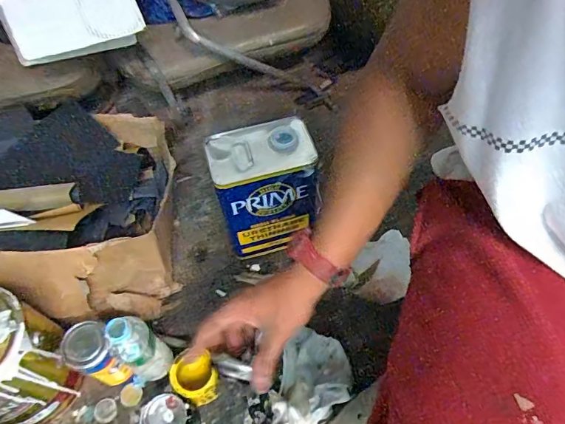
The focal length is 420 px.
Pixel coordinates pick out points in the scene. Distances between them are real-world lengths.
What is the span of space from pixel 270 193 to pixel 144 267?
0.856 feet

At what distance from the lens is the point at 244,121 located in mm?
1057

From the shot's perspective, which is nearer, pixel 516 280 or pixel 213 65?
pixel 516 280

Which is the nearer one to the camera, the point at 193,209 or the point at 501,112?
the point at 501,112

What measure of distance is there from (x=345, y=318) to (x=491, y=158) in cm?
52.2

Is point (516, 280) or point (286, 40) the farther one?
point (286, 40)

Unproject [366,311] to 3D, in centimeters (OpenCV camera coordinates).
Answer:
(15.3, 18.1, 75.8)

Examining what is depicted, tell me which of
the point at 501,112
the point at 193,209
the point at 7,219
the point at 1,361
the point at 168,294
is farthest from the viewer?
the point at 193,209

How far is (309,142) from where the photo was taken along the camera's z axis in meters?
0.635

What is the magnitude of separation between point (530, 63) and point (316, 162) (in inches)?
16.50

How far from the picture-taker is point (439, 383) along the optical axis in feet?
1.138

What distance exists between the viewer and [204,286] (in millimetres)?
794

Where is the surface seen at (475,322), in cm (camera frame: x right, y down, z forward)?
(16.6, 9.5, 36.0)

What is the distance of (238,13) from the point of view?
88.9 cm

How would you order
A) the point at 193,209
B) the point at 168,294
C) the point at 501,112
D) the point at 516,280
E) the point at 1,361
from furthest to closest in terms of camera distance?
the point at 193,209
the point at 168,294
the point at 1,361
the point at 516,280
the point at 501,112

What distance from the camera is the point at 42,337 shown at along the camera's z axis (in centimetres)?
58.8

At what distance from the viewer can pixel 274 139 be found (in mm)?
656

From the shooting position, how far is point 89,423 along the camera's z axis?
0.673 metres

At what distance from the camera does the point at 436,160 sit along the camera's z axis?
0.491m

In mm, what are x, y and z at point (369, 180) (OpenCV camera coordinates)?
(90, -32, 429)

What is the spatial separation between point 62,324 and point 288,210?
1.417 feet

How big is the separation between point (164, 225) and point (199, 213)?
7.9cm

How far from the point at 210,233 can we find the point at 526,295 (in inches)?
24.28
